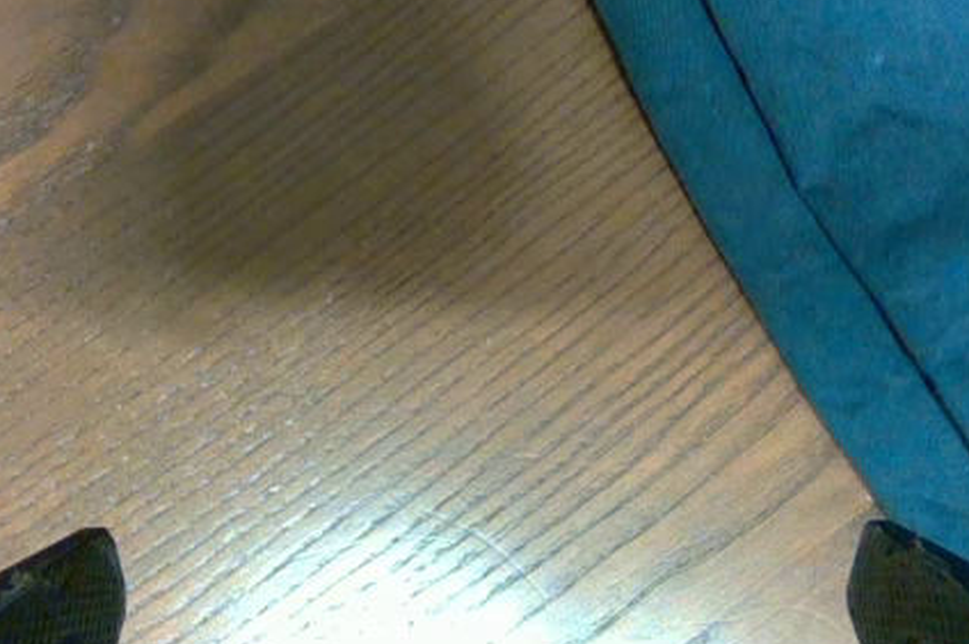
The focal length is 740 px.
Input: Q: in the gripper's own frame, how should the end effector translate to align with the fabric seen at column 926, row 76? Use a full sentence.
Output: To line the gripper up with the fabric seen at column 926, row 76, it should move 0.109 m right and 0.050 m up.
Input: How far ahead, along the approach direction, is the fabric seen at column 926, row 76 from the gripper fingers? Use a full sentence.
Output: The approach depth from the fingertips to the fabric seen at column 926, row 76 is about 0.118 m.
